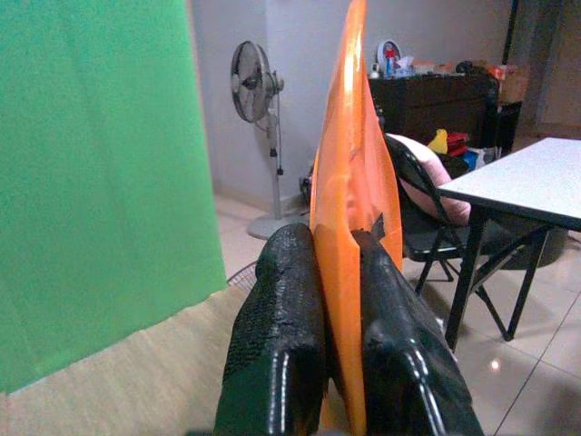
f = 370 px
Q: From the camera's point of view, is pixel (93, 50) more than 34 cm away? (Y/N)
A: N
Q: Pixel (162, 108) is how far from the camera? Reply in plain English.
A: Somewhere near 30.7 cm.
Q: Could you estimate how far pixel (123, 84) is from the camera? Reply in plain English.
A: I'd estimate 28.3 cm.
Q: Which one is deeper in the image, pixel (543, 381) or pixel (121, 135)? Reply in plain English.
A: Pixel (543, 381), I'd say.
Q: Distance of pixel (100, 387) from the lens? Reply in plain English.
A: Somewhere near 29.7 cm.
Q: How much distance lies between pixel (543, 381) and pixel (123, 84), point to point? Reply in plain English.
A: About 126.7 cm apart.
